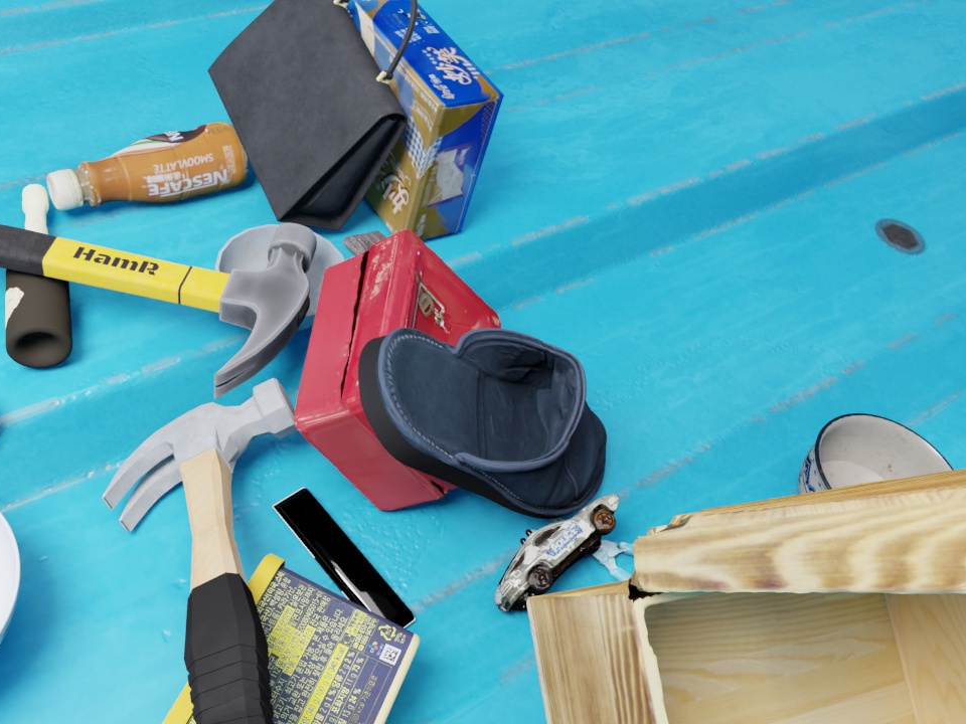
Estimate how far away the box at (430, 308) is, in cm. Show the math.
Endpoints: (428, 247), (359, 491)
True span ≈ 17.9 cm
Apparent span = √((428 − 359)² + (491 − 247)²) = 254 px
Focal length ≈ 920 px
Distance = focal length × true span / apparent span = 920 × 17.9 / 254 = 64.8 cm
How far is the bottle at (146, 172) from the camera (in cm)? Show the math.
Endpoints: (48, 194), (243, 151)
True span ≈ 17.3 cm
Apparent span = √((243 − 48)² + (194 − 151)²) = 200 px
Distance = focal length × true span / apparent span = 920 × 17.3 / 200 = 79.6 cm
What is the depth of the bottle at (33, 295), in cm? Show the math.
Endpoints: (37, 183), (37, 368)
True span ≈ 14.5 cm
Apparent span = 368 − 183 = 185 px
Distance = focal length × true span / apparent span = 920 × 14.5 / 185 = 72.1 cm
